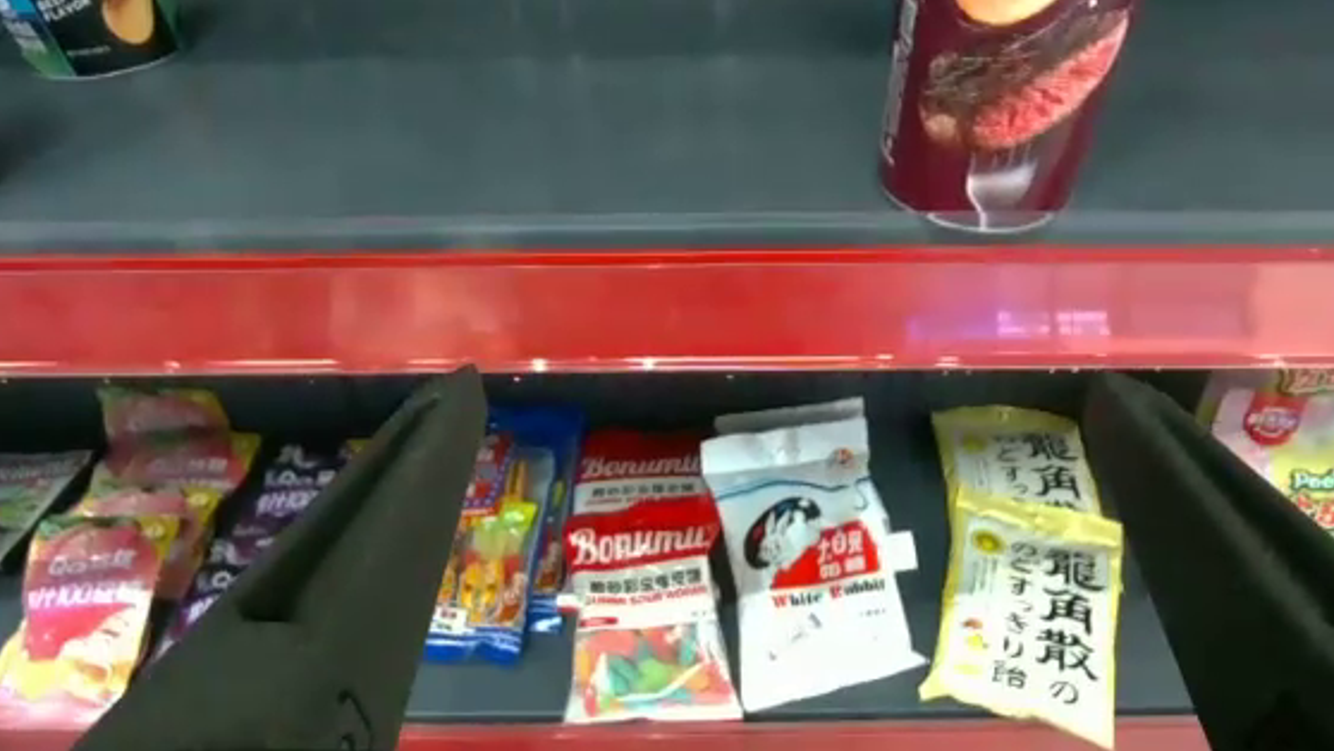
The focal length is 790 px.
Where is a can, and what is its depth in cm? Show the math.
Pixel: (1002, 51)
Opposite edges: (890, 90), (1094, 117)
Size in the image = √((1094 − 890)² + (117 − 90)²) = 206 px
Actual size ≈ 6.0 cm
Depth = focal length × actual size ÷ size in the image = 790 × 6.0 ÷ 206 = 23.0 cm
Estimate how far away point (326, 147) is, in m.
0.307
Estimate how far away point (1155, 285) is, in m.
0.253
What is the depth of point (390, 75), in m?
0.353
